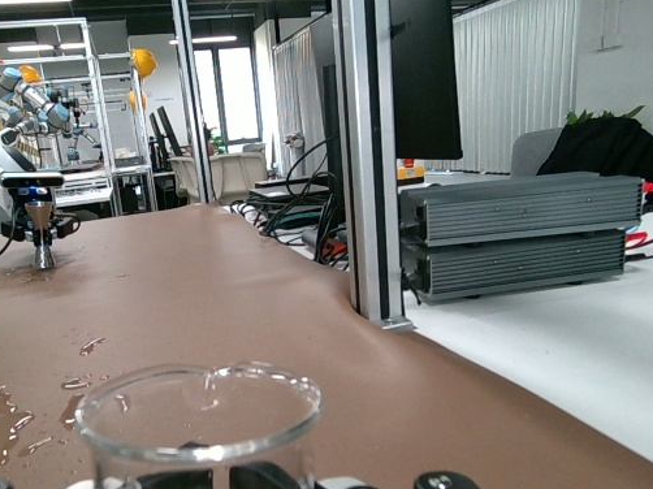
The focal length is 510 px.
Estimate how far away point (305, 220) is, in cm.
113.9
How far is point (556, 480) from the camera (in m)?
0.276
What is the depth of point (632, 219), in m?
0.568
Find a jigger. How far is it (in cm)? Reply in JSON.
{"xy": [39, 211], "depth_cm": 93.9}
